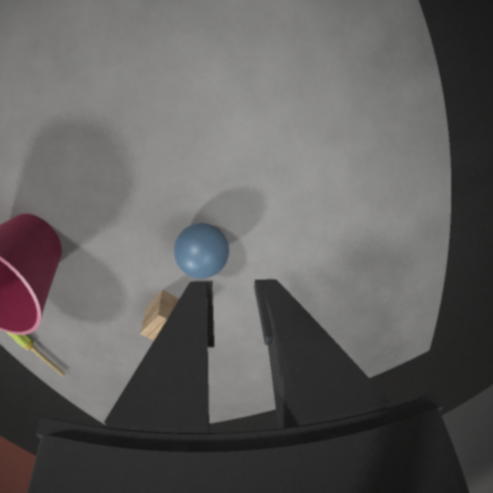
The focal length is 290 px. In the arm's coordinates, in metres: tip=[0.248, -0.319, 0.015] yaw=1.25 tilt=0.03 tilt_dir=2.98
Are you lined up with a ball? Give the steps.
Ball: at (201, 251)
Going straight down, the gripper lands at: (220, 185)
Offset right in the picture ≈ -0.016 m
Offset up in the picture ≈ -0.033 m
Picture right, in the arm's axes = (cos(yaw), sin(yaw)) = (cos(1.25), sin(1.25)) = (0.315, 0.949)
Picture up, in the arm's axes = (-sin(yaw), cos(yaw)) = (-0.949, 0.315)
Move = offset right × picture right + offset up × picture up = -0.016 × (0.315, 0.949) + (-0.033) × (-0.949, 0.315) = (0.026, -0.026) m
New position = tip + move = (0.248, -0.319) + (0.026, -0.026) = (0.274, -0.345) m
Length of the move = √(0.026² + (-0.026)²) = 0.037 m
Lined up (within 0.02 m)? 0.037 ≥ 0.02, so no
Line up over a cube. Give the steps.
Cube: at (157, 313)
Going straight down, the gripper lands at: (220, 185)
Offset right in the picture ≈ -0.056 m
Offset up in the picture ≈ -0.102 m
Picture right, in the arm's axes = (cos(yaw), sin(yaw)) = (cos(1.25), sin(1.25)) = (0.315, 0.949)
Picture up, in the arm's axes = (-sin(yaw), cos(yaw)) = (-0.949, 0.315)
Move = offset right × picture right + offset up × picture up = -0.056 × (0.315, 0.949) + (-0.102) × (-0.949, 0.315) = (0.079, -0.085) m
New position = tip + move = (0.248, -0.319) + (0.079, -0.085) = (0.327, -0.404) m
Length of the move = √(0.079² + (-0.085)²) = 0.116 m
Already lined up (within 0.02 m)? 0.116 ≥ 0.02, so no
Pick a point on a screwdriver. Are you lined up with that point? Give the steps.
Screwdriver: at (29, 344)
Going straight down, the gripper lands at: (220, 185)
Offset right in the picture ≈ -0.245 m
Offset up in the picture ≈ -0.190 m
Picture right, in the arm's axes = (cos(yaw), sin(yaw)) = (cos(1.25), sin(1.25)) = (0.315, 0.949)
Picture up, in the arm's axes = (-sin(yaw), cos(yaw)) = (-0.949, 0.315)
Move = offset right × picture right + offset up × picture up = -0.245 × (0.315, 0.949) + (-0.190) × (-0.949, 0.315) = (0.103, -0.292) m
New position = tip + move = (0.248, -0.319) + (0.103, -0.292) = (0.351, -0.611) m
Length of the move = √(0.103² + (-0.292)²) = 0.310 m
Lined up (within 0.02 m)? 0.310 ≥ 0.02, so no
